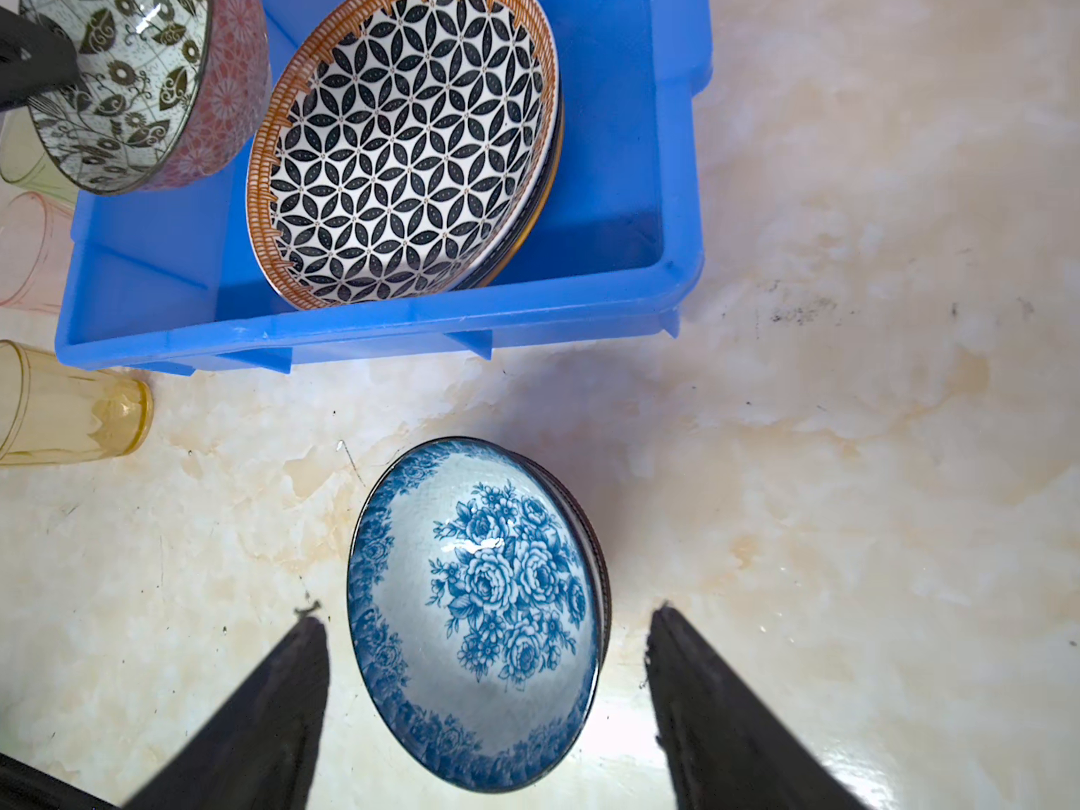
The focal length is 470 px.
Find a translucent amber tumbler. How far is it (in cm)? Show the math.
Location: (37, 412)
Edge pixels: (48, 353), (56, 463)
Size in the image = √((56 - 48)² + (463 - 353)²) = 110 px
Physical size ≈ 7.3 cm
Depth = focal length · physical size / size in the image = 470 · 7.3 / 110 = 31.2 cm
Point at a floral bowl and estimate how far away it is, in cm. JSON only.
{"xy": [474, 576], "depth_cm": 23.0}
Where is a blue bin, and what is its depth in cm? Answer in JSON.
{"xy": [173, 303], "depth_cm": 34.6}
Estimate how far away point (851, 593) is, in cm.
19.7
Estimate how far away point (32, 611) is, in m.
0.404
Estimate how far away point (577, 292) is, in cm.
16.4
